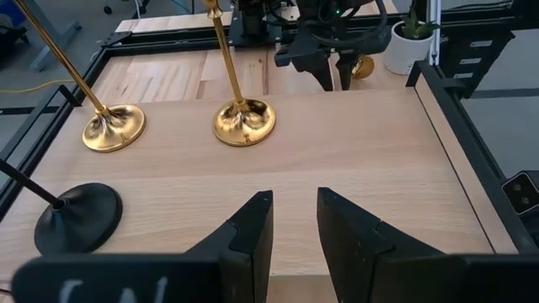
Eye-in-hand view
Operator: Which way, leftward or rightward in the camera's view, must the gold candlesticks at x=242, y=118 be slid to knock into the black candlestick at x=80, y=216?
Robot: Leftward.
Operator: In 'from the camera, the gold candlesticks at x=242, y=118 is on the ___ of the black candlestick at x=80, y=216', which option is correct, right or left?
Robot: Right.
